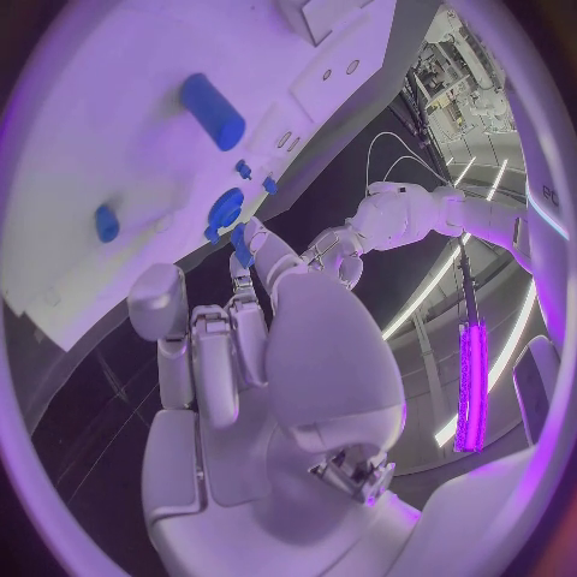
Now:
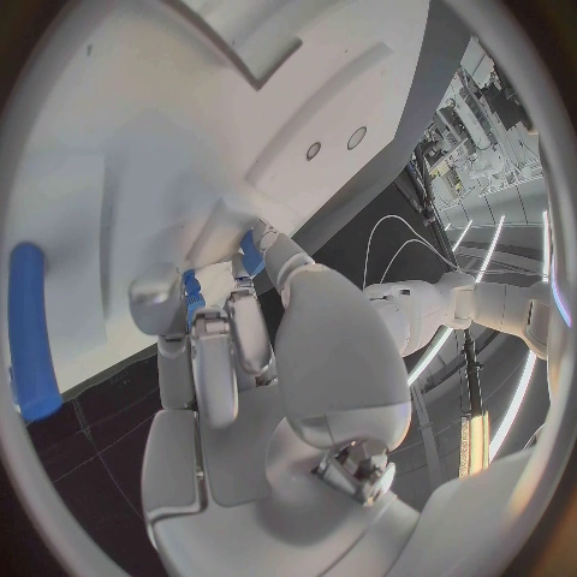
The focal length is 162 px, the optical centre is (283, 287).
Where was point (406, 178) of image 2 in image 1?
[401, 103]
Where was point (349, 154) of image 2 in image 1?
[347, 79]
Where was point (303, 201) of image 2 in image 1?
[316, 112]
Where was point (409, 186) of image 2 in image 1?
[404, 111]
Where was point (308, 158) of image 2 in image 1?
[323, 80]
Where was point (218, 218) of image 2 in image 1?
[270, 114]
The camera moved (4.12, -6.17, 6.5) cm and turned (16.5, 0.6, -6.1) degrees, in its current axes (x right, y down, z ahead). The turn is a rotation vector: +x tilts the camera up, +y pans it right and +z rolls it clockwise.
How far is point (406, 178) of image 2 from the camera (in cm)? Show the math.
In image 1: (401, 103)
Lens distortion: too large to triangulate
Estimated depth ≈ 51.9 cm
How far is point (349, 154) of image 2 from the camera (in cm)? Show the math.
In image 1: (347, 79)
Lens distortion: too large to triangulate
Estimated depth ≈ 12.9 cm
